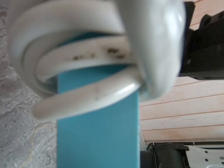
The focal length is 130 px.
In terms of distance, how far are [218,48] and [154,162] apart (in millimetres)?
306

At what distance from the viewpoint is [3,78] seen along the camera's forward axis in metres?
0.103

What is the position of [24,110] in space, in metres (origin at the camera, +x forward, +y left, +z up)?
(0.115, 0.082, -0.024)

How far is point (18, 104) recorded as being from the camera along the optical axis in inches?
4.35

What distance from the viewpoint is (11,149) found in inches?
3.88

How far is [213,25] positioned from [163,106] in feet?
1.835

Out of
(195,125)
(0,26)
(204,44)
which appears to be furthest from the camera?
(195,125)

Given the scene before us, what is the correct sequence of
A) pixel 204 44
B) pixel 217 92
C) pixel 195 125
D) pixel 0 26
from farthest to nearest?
pixel 195 125 → pixel 217 92 → pixel 204 44 → pixel 0 26

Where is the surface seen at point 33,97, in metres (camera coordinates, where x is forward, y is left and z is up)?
(0.127, 0.081, -0.013)

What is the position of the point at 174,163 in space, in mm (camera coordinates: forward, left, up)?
(326, -143, -176)

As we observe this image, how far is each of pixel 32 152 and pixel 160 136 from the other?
0.725 meters

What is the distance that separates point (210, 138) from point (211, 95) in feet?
0.708

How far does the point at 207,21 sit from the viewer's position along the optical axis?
155 mm

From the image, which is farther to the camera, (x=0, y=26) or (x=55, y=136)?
(x=55, y=136)

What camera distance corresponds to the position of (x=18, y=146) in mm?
104

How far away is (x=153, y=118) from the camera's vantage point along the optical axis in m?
0.696

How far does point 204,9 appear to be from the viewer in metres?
0.506

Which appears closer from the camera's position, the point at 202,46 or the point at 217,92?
the point at 202,46

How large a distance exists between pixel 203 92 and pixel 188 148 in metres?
0.342

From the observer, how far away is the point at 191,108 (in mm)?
640

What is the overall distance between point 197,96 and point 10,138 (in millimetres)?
681

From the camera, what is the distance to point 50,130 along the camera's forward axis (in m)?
0.140
